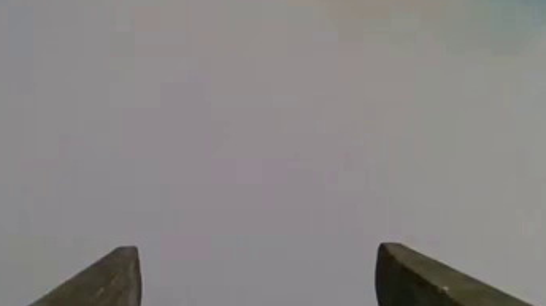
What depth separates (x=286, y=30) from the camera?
27.5cm

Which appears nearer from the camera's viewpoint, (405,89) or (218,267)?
(218,267)

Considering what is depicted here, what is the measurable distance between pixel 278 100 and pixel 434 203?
0.090 metres

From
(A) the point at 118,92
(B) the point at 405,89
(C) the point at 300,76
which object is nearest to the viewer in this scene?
(A) the point at 118,92

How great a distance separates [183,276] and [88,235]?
3.8 cm

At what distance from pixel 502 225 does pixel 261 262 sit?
13.7 centimetres

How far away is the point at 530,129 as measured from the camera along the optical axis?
323 millimetres

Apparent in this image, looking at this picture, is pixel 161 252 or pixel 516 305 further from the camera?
pixel 161 252

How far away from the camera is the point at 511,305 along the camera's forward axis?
0.080 metres

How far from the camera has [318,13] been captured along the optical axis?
0.962 feet

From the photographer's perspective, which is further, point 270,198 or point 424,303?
point 270,198

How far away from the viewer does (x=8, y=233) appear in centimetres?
16.5

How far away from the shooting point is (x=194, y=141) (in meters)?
0.216

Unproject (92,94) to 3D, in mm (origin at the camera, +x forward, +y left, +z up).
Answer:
(206, 74, 24)

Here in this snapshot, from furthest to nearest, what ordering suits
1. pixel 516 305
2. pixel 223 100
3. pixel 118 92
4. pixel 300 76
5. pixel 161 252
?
pixel 300 76 > pixel 223 100 > pixel 118 92 > pixel 161 252 > pixel 516 305

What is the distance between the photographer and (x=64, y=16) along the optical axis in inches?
8.62

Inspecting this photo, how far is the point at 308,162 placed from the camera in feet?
0.780

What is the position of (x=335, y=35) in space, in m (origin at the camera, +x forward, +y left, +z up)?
(0.290, -0.032, 0.063)

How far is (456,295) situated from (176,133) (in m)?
0.152

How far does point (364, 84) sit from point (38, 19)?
162 millimetres

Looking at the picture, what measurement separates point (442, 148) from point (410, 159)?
0.025 meters

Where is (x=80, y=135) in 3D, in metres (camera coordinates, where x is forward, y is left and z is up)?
(0.194, 0.075, 0.007)

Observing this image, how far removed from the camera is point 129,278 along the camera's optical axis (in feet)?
0.293
